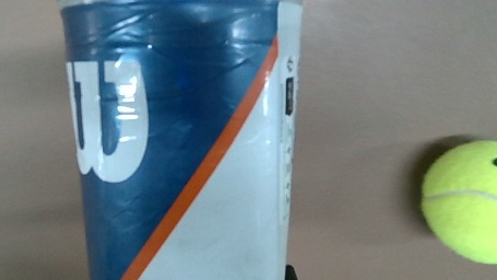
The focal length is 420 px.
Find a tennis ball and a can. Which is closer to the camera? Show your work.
Tennis ball: at (494, 201), depth ~ 20.3 cm
Can: at (182, 54), depth ~ 9.3 cm
Compare the depths: 9.3 < 20.3
Closer to the camera: can
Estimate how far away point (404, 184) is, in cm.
26.0
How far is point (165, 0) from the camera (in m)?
0.091
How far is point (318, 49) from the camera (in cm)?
24.5
